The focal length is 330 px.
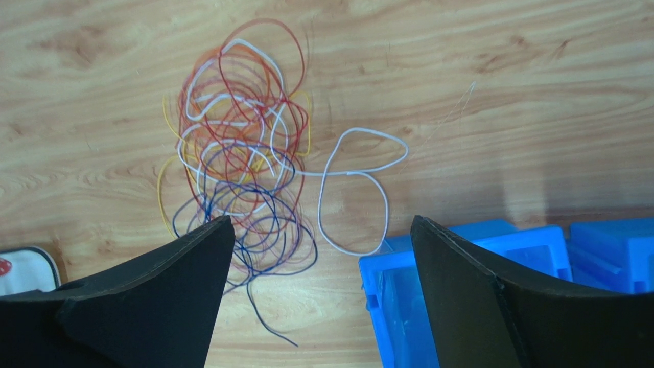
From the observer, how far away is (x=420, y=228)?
0.132m

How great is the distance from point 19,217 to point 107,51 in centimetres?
29.2

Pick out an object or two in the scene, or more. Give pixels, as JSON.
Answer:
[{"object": "cables", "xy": [237, 168]}]

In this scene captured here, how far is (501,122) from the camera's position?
34.0 cm

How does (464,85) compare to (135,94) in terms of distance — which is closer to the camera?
(464,85)

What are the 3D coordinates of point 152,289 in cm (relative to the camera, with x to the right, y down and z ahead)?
(-4.1, 2.6, 7.9)

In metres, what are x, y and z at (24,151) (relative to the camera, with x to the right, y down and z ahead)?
(-0.441, -0.046, 0.483)

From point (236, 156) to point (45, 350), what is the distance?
0.365 m

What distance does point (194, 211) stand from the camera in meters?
0.428

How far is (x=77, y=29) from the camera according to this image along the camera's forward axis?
1.461 feet

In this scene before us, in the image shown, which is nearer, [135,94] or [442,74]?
[442,74]

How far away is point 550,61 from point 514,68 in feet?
0.108

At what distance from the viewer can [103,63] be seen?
0.441 m

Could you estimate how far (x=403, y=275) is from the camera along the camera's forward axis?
1.220ft

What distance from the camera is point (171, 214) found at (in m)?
0.436

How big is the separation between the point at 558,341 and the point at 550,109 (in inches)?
13.64

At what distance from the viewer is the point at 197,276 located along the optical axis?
0.106 meters

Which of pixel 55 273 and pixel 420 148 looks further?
pixel 55 273
